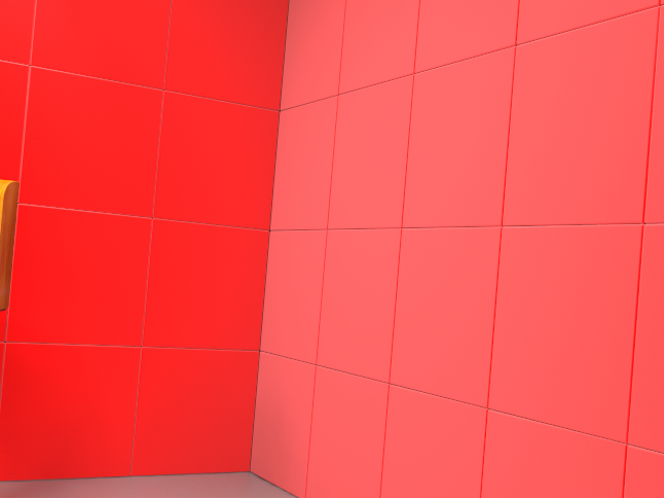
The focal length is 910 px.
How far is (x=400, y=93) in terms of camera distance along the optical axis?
3005mm

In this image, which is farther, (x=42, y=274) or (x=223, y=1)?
(x=223, y=1)

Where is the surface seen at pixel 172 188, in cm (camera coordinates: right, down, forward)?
(-63, -24, 359)

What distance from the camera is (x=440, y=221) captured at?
2.74 metres

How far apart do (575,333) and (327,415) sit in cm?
126

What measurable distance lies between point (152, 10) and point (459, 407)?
1984 mm

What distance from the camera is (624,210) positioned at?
2104mm

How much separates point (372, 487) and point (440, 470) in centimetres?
38

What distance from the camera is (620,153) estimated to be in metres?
2.13

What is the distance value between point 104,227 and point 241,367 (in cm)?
79

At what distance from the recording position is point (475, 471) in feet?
8.17

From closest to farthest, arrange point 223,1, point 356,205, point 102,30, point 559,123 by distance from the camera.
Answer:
1. point 559,123
2. point 356,205
3. point 102,30
4. point 223,1

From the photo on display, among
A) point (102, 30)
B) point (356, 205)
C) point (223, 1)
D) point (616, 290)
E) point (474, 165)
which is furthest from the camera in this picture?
point (223, 1)

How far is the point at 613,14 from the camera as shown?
86.3 inches

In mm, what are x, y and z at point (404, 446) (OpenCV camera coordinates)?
(224, 608, 2801)

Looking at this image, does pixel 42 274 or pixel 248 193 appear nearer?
pixel 42 274

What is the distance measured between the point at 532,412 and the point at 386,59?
4.46 ft

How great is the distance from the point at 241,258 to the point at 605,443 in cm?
198

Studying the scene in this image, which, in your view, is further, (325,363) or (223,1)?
(223,1)

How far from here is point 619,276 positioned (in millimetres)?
2098

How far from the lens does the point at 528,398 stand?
2328 mm

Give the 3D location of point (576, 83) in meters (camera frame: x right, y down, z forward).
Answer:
(0.61, -0.42, 2.28)

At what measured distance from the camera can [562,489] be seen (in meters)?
2.20
